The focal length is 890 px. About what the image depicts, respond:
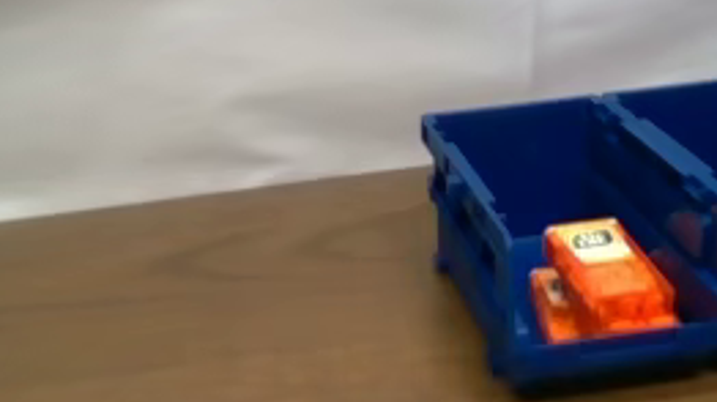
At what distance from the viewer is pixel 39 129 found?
58.5 centimetres

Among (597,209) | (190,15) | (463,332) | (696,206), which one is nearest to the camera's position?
(696,206)

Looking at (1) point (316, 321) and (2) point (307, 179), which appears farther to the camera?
(2) point (307, 179)

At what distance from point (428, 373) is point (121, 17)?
0.306 m

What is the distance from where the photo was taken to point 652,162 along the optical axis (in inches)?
16.80

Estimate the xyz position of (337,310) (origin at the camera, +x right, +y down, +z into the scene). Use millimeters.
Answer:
(-11, 59, 471)

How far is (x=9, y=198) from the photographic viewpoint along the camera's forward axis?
0.599 metres

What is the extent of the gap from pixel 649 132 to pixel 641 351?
11.9 cm

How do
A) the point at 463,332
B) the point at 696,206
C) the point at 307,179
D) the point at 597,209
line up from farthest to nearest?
the point at 307,179, the point at 597,209, the point at 463,332, the point at 696,206

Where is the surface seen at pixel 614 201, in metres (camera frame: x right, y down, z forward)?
(0.131, 0.001, 0.469)

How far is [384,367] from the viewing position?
42.0 cm

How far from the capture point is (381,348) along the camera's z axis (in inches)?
17.14

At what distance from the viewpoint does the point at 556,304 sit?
416 mm

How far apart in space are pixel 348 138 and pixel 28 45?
21.5 cm

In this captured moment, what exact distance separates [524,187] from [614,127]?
62mm

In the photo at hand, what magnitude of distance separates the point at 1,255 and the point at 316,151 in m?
0.220

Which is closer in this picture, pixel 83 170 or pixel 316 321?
pixel 316 321

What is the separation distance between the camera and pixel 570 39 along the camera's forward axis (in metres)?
0.610

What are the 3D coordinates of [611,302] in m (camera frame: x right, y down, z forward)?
(0.108, 0.044, 0.387)

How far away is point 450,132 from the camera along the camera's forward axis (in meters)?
0.485

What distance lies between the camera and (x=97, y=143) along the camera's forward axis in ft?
1.945

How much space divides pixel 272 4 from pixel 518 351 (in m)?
0.303

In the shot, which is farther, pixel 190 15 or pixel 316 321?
pixel 190 15
